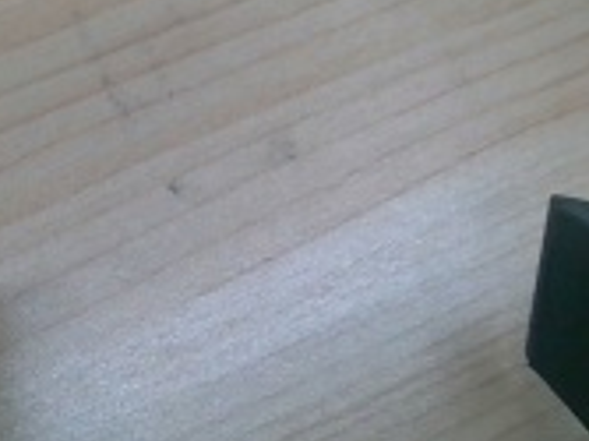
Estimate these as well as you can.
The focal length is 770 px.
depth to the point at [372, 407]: 4.4 in
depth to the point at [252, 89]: 5.1 in
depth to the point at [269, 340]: 4.4 in
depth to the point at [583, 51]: 5.6 in
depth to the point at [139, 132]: 4.9 in
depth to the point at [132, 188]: 4.7 in
